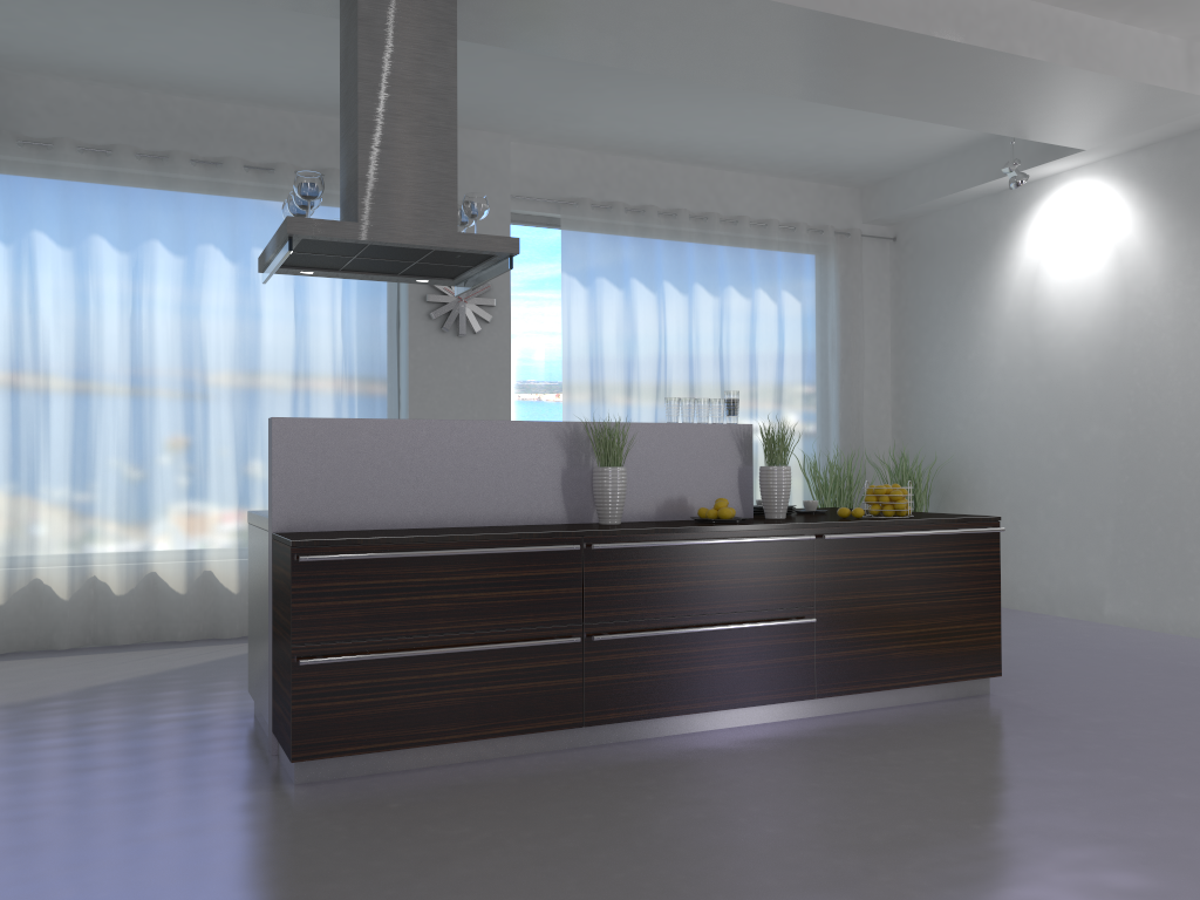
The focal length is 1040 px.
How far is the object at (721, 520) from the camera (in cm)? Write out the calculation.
Opposite edges: (690, 519), (751, 519)
True size ~ 26.9 cm
Size in the image = 751 - 690 = 61 px
Depth = focal length * true size / size in the image = 1040 * 26.9 / 61 = 458.6 cm
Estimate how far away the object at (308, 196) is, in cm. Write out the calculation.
Opposite edges: (315, 170), (306, 217)
True size ~ 19.6 cm
Size in the image = sqrt((315 - 306)**2 + (217 - 170)**2) = 48 px
Depth = focal length * true size / size in the image = 1040 * 19.6 / 48 = 424.7 cm
